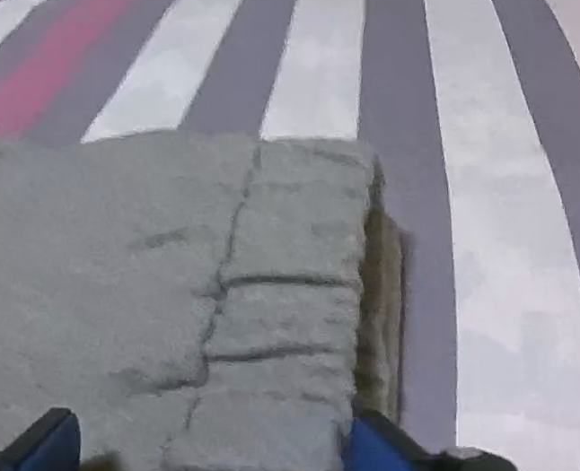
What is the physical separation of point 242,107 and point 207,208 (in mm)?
176

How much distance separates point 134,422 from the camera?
0.183 m

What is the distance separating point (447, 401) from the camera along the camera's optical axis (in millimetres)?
229

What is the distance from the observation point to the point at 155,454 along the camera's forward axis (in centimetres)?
17.4

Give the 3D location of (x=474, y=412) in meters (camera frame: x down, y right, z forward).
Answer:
(0.061, 0.066, 0.224)

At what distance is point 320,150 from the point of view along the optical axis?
0.254 metres

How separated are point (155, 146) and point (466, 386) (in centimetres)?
15.7

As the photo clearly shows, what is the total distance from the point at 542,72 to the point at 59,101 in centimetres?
32.5

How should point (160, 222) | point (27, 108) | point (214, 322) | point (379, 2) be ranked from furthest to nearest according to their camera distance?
point (379, 2) > point (27, 108) > point (160, 222) > point (214, 322)

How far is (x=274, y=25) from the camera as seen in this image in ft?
1.644

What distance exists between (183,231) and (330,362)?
0.260 ft

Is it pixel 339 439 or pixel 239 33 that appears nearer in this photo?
pixel 339 439

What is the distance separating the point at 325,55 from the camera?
0.450 m

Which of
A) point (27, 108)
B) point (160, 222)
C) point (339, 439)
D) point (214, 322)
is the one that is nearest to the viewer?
point (339, 439)

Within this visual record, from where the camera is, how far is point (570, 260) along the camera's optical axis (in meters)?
0.278

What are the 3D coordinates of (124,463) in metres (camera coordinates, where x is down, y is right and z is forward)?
(0.063, -0.045, 0.172)

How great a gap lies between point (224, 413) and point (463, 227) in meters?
0.164

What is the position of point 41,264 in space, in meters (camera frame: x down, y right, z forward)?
(0.010, -0.094, 0.241)

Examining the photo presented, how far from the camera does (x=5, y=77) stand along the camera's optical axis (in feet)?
1.555

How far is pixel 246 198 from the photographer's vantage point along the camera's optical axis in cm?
23.8

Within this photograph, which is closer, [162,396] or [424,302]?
[162,396]

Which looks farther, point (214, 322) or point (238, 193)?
point (238, 193)

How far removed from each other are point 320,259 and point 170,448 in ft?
0.246
